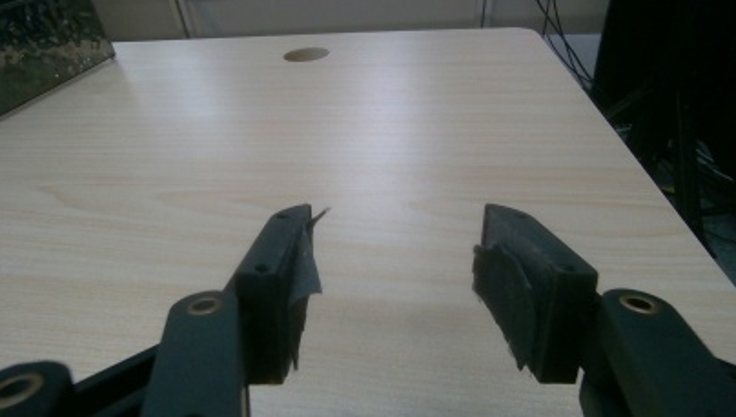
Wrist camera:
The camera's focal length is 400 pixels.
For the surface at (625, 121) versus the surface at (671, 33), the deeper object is the surface at (625, 121).
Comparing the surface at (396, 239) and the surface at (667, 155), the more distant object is the surface at (667, 155).
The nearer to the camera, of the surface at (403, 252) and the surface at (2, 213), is the surface at (403, 252).
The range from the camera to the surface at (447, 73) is 365 millimetres.
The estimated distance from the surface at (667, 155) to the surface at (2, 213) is 1424 millimetres.
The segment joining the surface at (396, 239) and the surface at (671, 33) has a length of 1160 millimetres.
